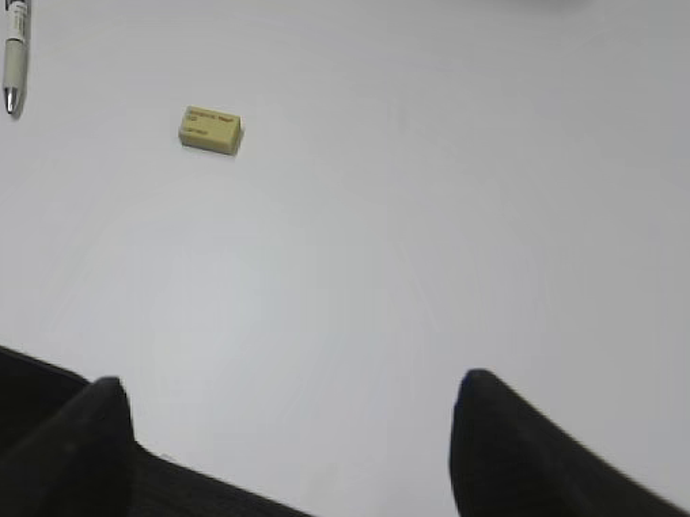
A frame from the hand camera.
Which side of the frame, right or left, is free of the eraser near 211,130?
A. left
B. right
=> B.
Shifting the white pen near 15,49 which way, left or right in the camera view, would widen the horizontal gap between it and the eraser near 211,130?
A. left
B. right
=> A.
Is the gripper's horizontal pixel coordinate larger or smaller than the white pen near 15,49's, when x is measured from the right edge of the camera image?
A. smaller
B. larger
=> A.
